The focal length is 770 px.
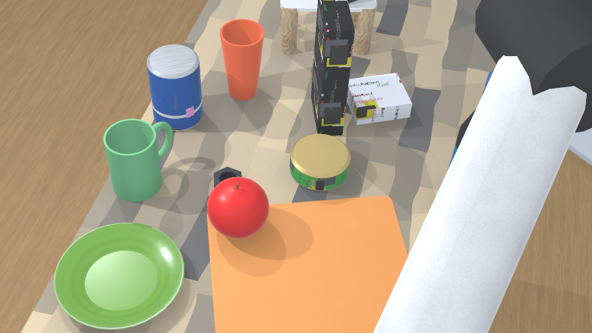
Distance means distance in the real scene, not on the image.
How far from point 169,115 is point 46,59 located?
1.480 meters

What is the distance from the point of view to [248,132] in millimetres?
1150

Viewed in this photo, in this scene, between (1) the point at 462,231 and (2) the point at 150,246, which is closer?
(1) the point at 462,231

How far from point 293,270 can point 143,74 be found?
156.4 cm

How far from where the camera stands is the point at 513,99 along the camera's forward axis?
0.331 meters

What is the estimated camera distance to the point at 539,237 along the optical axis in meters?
2.038

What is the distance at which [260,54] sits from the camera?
1144mm

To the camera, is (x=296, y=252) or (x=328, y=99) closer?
(x=296, y=252)

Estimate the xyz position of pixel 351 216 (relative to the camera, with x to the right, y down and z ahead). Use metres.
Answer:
(0.075, 0.068, 1.048)

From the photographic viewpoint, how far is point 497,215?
31.9 cm

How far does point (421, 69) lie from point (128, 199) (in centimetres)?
52.6

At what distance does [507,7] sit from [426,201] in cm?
74.0

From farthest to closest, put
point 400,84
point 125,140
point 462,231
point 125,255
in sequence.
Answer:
point 400,84, point 125,140, point 125,255, point 462,231

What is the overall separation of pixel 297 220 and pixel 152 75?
0.939ft

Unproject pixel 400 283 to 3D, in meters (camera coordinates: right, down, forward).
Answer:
(0.045, 0.050, 0.330)

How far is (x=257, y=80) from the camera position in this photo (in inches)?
46.54

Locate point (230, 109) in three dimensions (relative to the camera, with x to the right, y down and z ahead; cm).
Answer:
(-10.1, -8.8, 118.2)

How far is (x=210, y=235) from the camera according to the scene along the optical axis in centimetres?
101.7

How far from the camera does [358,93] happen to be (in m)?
1.172

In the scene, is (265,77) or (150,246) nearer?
(150,246)

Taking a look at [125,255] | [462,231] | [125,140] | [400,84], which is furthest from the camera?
[400,84]

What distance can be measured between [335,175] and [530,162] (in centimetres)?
73.5

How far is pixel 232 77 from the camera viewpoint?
3.814 ft
